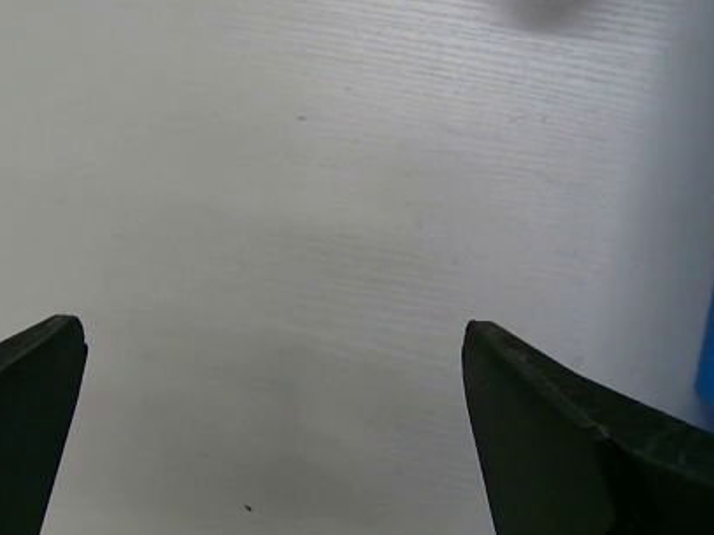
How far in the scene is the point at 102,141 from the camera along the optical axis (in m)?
0.332

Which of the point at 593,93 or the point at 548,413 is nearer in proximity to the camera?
the point at 548,413

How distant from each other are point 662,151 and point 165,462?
0.924ft

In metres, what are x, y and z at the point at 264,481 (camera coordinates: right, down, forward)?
(-0.047, 0.109, 0.348)

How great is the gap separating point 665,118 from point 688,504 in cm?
28.6

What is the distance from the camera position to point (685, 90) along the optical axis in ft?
1.033

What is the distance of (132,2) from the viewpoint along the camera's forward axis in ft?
1.059

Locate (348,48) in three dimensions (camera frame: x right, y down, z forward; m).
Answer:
(-0.004, -0.102, 0.320)

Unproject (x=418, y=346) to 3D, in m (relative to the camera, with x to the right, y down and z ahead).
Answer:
(0.029, 0.038, 0.335)

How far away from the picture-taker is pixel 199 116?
1.075 ft

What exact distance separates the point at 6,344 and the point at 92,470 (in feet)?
0.866

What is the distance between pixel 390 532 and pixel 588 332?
0.451 feet

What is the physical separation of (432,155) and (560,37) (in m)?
0.076

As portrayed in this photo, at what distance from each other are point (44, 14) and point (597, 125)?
26.9cm

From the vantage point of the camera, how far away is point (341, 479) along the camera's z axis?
34.5cm

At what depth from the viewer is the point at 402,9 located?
31.7 cm

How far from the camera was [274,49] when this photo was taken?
1.056 feet

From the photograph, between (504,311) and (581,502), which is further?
(504,311)

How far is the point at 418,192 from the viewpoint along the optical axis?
32.6 cm

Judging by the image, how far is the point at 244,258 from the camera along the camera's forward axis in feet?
1.098

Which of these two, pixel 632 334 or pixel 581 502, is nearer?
pixel 581 502
